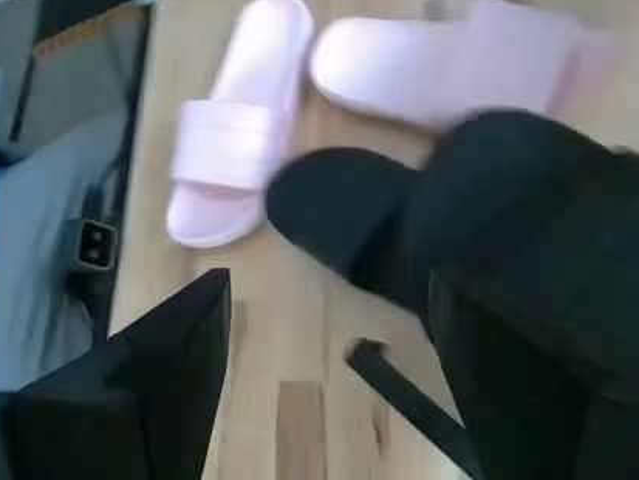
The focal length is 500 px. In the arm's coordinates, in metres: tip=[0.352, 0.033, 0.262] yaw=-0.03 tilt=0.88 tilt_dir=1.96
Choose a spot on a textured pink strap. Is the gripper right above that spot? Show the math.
Textured pink strap: at (229, 152)
Where the gripper would land: (486, 381)
Error right in the picture ≈ -0.167 m
Error up in the picture ≈ 0.180 m
Picture right, in the arm's axes = (cos(yaw), sin(yaw)) = (cos(-0.03), sin(-0.03)) = (1.000, -0.030)
Picture up, in the arm's axes = (-sin(yaw), cos(yaw)) = (0.030, 1.000)
Move = error right * picture right + error up * picture up = -0.167 * (1.000, -0.030) + 0.180 * (0.030, 1.000) = (-0.162, 0.185) m
Goal = tip + move = (0.352, 0.033) + (-0.162, 0.185) = (0.190, 0.218) m
Length of the move = sqrt((-0.162)^2 + 0.185^2) = 0.246 m
Lined up (within 0.02 m)? 0.246 >= 0.02, so no
